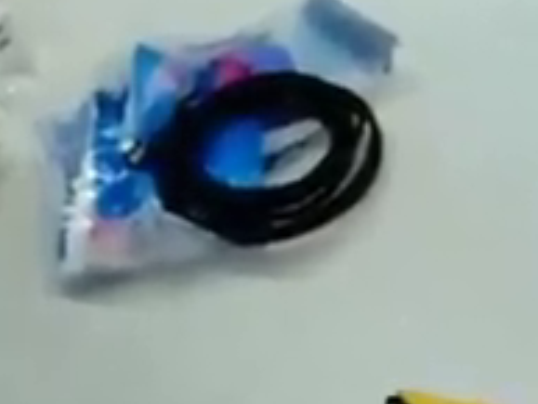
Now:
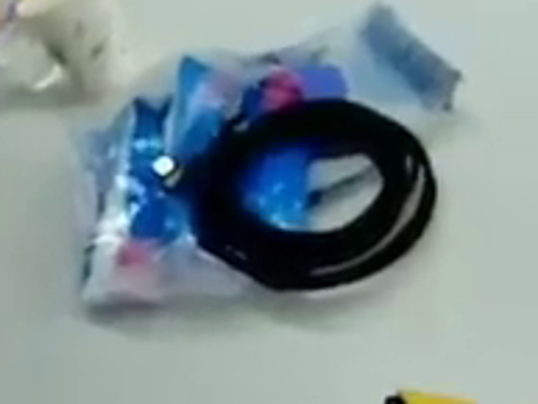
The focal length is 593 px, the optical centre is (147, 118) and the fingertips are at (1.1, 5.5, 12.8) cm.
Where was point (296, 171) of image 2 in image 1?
[252, 139]
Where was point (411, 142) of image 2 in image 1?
[356, 103]
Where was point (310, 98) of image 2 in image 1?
[259, 73]
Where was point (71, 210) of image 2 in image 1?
[41, 196]
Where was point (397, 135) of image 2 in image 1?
[342, 97]
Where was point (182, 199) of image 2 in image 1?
[146, 172]
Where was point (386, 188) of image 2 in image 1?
[335, 144]
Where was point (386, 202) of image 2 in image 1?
[335, 155]
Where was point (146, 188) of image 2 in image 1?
[111, 168]
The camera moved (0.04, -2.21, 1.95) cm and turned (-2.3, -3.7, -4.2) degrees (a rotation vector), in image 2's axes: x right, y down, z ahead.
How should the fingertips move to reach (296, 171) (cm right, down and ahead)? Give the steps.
Same point in image 1: (252, 139)
Lens distortion: small
Corrected for the turn = (252, 139) rotated by (2.3, 3.7, 4.2) degrees = (291, 124)
Disparity in y = 124 - 171 = -47 px
Pixels from centre = 124 - 118 = 6 px
Depth = (focal length * move down - pixels from centre * move ahead) / disparity = (593 * (-2.21) - 6 * 1.95) / (-47) = (-1310.53 - 11.7) / (-47) = -1322.23 / (-47) = 28.1 cm
Right of the camera ≈ 7.3 cm
Down from the camera ≈ 2.5 cm
Offset = (right, down, depth) - fingertips = (7.3, 2.5, 28.1) - (1.1, 5.5, 12.8) = (6.2, -3.0, 15.3) cm
Between the fingers? no
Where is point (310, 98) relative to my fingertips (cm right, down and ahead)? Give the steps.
Same point in image 1: (259, 73)
Lens distortion: small
Corrected for the turn = (259, 73) rotated by (2.3, 3.7, 4.2) degrees = (304, 58)
Disparity in y = 58 - 98 = -40 px
Pixels from centre = 58 - 118 = -60 px
Depth = (focal length * move down - pixels from centre * move ahead) / disparity = (593 * (-2.21) - (-60) * 1.95) / (-40) = (-1310.53 - (-117)) / (-40) = -1193.53 / (-40) = 29.8 cm
Right of the camera ≈ 8.4 cm
Down from the camera ≈ -1.0 cm
Offset = (right, down, depth) - fingertips = (8.4, -1.0, 29.8) - (1.1, 5.5, 12.8) = (7.3, -6.5, 17.0) cm
Between the fingers? no
